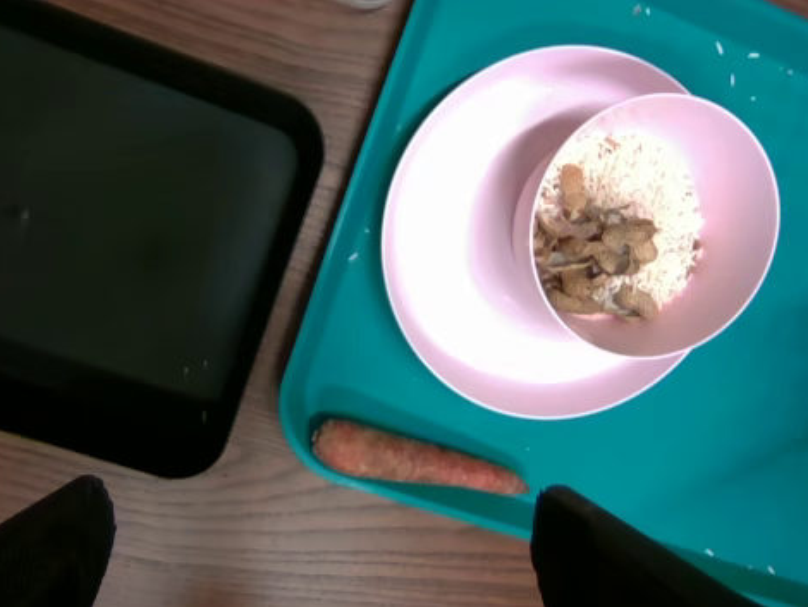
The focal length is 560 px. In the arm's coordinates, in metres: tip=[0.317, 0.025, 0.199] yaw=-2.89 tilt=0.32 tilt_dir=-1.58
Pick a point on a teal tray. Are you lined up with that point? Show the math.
Teal tray: pixel (726, 463)
Where the gripper would land: (291, 317)
Gap right in the picture: about 0.260 m
Gap up in the picture: about -0.090 m
Picture right, in the arm's axes = (cos(yaw), sin(yaw)) = (cos(-2.89), sin(-2.89)) = (-0.969, -0.249)
Picture up, in the arm's axes = (-sin(yaw), cos(yaw)) = (0.249, -0.969)
Move = gap right * picture right + gap up * picture up = 0.260 * (-0.969, -0.249) + (-0.090) * (0.249, -0.969) = (-0.274, 0.022) m
Goal = tip + move = (0.317, 0.025) + (-0.274, 0.022) = (0.043, 0.047) m
Distance to move = sqrt((-0.274)^2 + 0.022^2) = 0.275 m
Lined up (within 0.02 m)? 0.275 >= 0.02, so no
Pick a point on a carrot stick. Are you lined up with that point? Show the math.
Carrot stick: pixel (363, 453)
Where the gripper would land: (291, 317)
Gap right in the picture: about 0.036 m
Gap up in the picture: about -0.066 m
Picture right, in the arm's axes = (cos(yaw), sin(yaw)) = (cos(-2.89), sin(-2.89)) = (-0.969, -0.249)
Picture up, in the arm's axes = (-sin(yaw), cos(yaw)) = (0.249, -0.969)
Move = gap right * picture right + gap up * picture up = 0.036 * (-0.969, -0.249) + (-0.066) * (0.249, -0.969) = (-0.051, 0.055) m
Goal = tip + move = (0.317, 0.025) + (-0.051, 0.055) = (0.266, 0.080) m
Distance to move = sqrt((-0.051)^2 + 0.055^2) = 0.075 m
Lined up (within 0.02 m)? 0.075 >= 0.02, so no
